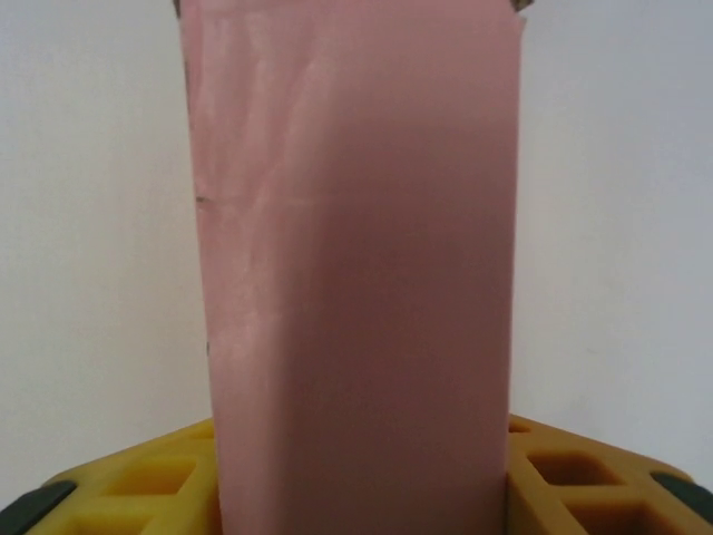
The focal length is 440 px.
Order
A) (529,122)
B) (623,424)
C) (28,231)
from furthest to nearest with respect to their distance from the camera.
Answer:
(623,424) > (529,122) > (28,231)

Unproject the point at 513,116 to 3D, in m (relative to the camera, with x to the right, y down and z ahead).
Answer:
(0.020, -0.019, 0.056)

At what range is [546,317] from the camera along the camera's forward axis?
8.88 inches

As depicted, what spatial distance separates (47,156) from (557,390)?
0.251 m

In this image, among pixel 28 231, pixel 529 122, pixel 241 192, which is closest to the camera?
pixel 241 192

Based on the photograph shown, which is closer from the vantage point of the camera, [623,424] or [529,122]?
[529,122]

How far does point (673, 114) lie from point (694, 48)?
0.127 ft

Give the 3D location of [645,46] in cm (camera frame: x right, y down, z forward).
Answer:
(15.2, -11.7, 22.8)

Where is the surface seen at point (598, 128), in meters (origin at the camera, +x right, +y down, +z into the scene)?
(0.123, -0.071, 0.222)

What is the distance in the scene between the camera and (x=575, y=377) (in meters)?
0.245

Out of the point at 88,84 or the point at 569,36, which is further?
the point at 569,36

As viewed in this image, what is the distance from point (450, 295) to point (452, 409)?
0.016 m

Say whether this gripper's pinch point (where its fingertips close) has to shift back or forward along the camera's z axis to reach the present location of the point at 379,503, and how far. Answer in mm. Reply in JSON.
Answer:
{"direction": "back", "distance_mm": 35}

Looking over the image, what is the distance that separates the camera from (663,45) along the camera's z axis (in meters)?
0.234

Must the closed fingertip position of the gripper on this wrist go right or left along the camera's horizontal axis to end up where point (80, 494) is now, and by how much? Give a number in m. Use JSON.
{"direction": "left", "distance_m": 0.041}

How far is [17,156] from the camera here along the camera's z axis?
11.8cm

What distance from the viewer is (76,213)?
126 mm

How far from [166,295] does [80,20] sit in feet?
0.269

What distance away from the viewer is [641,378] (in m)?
0.276

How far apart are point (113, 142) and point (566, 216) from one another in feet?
0.662

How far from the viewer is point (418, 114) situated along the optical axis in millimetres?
54

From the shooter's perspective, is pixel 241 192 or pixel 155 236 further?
pixel 155 236

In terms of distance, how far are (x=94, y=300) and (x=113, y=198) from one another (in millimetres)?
31

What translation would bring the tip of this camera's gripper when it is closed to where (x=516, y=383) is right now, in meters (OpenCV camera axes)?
(0.080, 0.025, 0.129)

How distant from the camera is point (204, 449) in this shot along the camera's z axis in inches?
2.89

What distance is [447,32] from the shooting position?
0.053 metres

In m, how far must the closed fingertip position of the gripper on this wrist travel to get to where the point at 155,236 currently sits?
0.090
